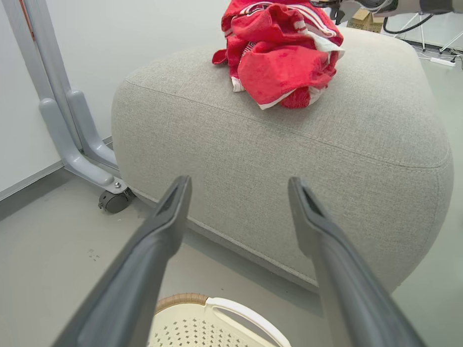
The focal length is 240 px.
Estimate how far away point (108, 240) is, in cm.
52.9
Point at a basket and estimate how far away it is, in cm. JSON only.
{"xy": [195, 332], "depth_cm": 34.2}
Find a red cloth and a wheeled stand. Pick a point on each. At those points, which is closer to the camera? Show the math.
Red cloth: pixel (282, 53), depth ≈ 28.8 cm
Wheeled stand: pixel (63, 106), depth ≈ 57.5 cm
Depths: 28.8 < 57.5
Closer to the camera: red cloth
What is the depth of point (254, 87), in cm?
30.3
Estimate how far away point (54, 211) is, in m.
0.580
